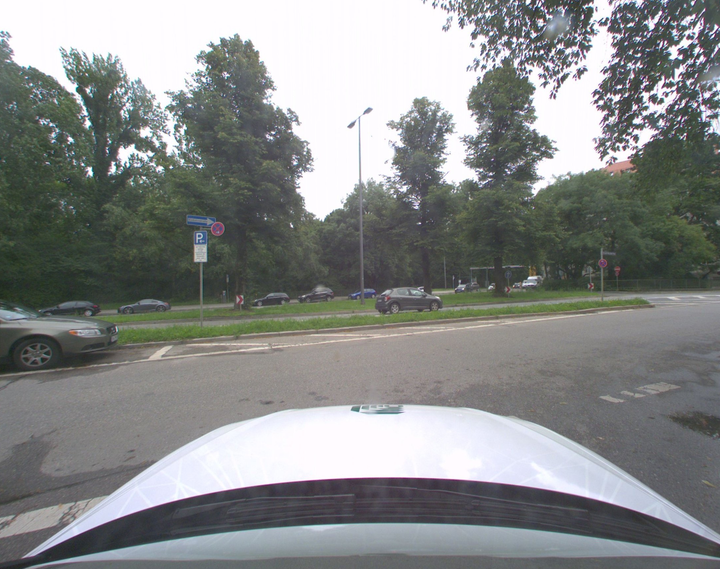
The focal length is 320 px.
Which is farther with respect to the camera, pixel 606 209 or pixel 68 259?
pixel 68 259

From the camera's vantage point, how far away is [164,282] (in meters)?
51.2

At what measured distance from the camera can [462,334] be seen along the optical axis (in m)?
9.31

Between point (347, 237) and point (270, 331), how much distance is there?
131 feet

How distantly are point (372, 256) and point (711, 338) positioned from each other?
4268cm

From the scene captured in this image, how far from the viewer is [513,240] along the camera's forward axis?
27491 mm

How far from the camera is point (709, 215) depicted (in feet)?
131

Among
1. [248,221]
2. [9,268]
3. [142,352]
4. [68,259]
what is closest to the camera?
[142,352]

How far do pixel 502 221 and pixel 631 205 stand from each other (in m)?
21.9

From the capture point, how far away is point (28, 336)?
22.1ft

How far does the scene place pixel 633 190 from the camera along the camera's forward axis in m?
7.72

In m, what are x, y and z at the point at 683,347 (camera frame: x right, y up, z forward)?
(7.32, -1.41, 6.95)

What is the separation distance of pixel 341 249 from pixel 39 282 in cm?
3637

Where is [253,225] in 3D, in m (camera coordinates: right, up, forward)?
(-6.21, 3.43, 19.08)

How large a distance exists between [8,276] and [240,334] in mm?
36234

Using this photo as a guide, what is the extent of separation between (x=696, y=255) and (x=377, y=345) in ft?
153

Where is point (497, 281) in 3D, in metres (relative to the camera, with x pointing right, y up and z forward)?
(12.59, 0.29, 28.78)

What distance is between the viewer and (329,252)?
52.9 meters

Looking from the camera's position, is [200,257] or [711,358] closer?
[711,358]

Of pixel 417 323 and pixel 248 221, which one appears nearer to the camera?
pixel 417 323

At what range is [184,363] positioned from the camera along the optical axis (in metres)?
6.58

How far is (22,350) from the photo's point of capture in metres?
6.52

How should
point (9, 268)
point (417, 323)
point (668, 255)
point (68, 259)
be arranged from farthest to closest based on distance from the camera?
1. point (668, 255)
2. point (68, 259)
3. point (9, 268)
4. point (417, 323)
